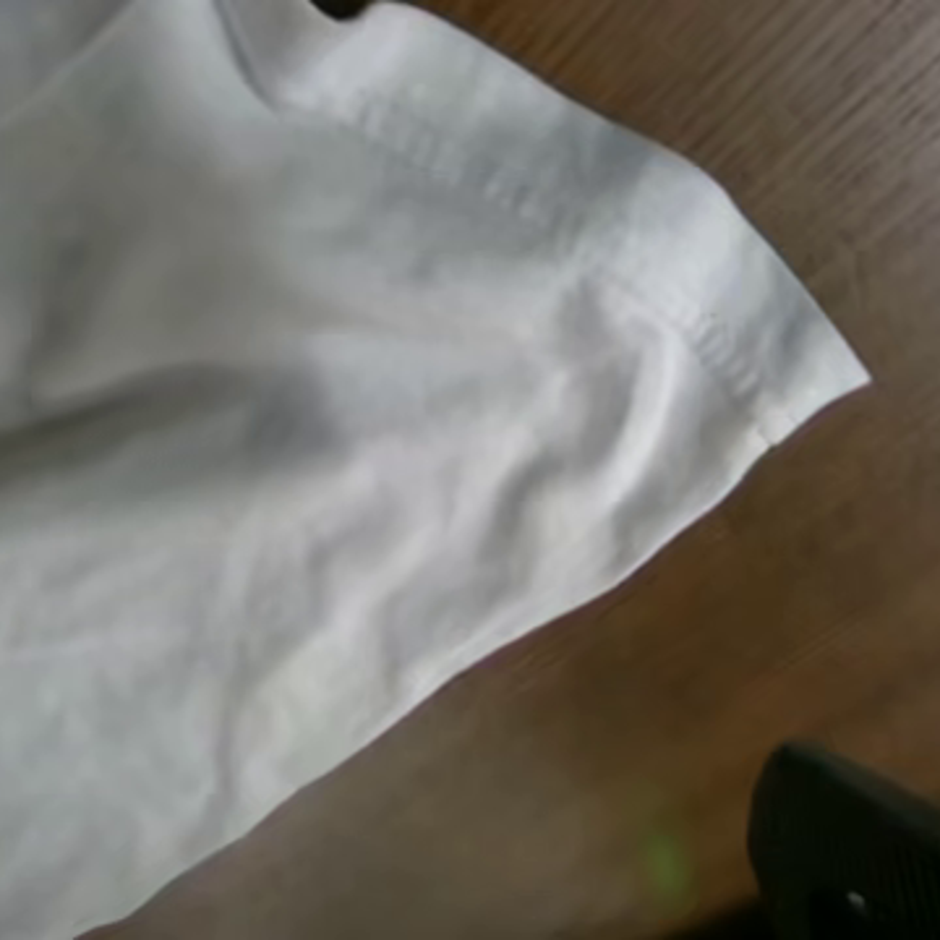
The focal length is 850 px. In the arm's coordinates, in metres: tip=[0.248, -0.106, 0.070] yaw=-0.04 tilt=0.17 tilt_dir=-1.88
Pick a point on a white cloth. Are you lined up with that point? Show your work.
White cloth: at (298, 348)
Going straight down, the gripper lands at: (380, 410)
Offset right in the picture ≈ -0.016 m
Offset up in the picture ≈ 0.013 m
Picture right, in the arm's axes = (cos(yaw), sin(yaw)) = (cos(-0.04), sin(-0.04)) = (0.999, -0.040)
Picture up, in the arm's axes = (-sin(yaw), cos(yaw)) = (0.040, 0.999)
Move = offset right × picture right + offset up × picture up = -0.016 × (0.999, -0.040) + 0.013 × (0.040, 0.999) = (-0.015, 0.014) m
New position = tip + move = (0.248, -0.106) + (-0.015, 0.014) = (0.233, -0.092) m
Length of the move = √((-0.015)² + 0.014²) = 0.021 m
Lined up (within 0.02 m)? 0.021 ≥ 0.02, so no
